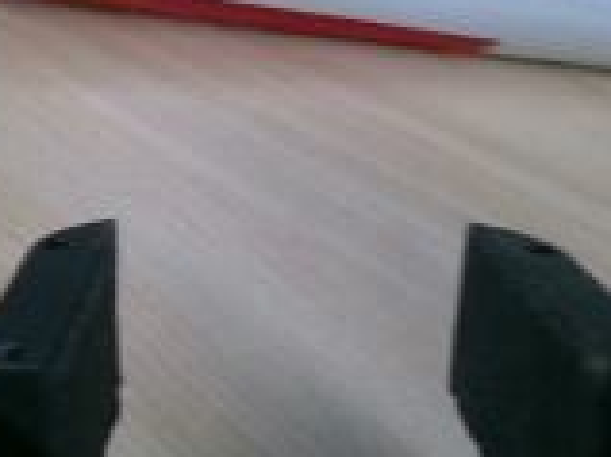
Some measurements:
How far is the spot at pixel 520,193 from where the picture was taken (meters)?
0.156 meters
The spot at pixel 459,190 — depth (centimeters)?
15.6 centimeters
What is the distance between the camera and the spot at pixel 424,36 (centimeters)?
16.5 centimeters
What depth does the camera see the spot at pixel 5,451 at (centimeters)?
6.9 centimeters
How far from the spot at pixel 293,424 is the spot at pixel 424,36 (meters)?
0.079 meters
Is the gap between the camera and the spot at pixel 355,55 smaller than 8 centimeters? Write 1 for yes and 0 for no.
0
